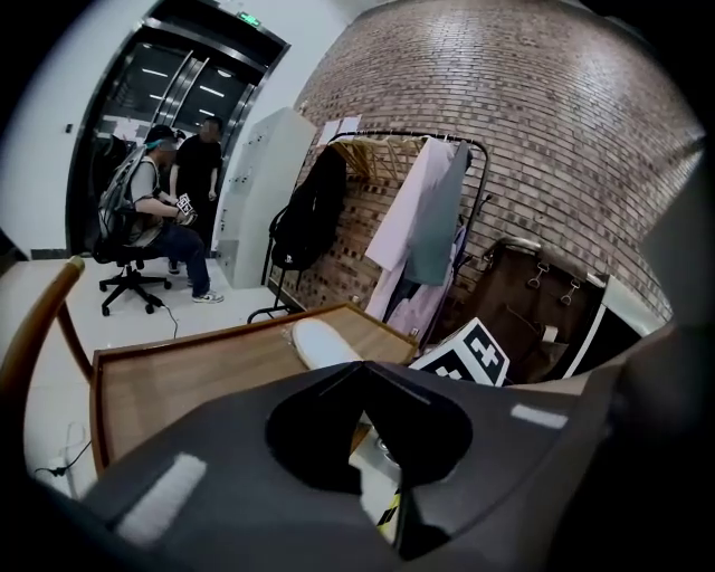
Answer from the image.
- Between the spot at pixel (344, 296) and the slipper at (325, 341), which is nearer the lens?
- the slipper at (325, 341)
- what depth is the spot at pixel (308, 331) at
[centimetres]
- 34.8 cm
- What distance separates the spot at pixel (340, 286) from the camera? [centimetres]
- 127.5 cm
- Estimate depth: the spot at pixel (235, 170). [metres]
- 1.541 m
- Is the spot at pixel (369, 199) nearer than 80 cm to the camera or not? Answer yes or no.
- no
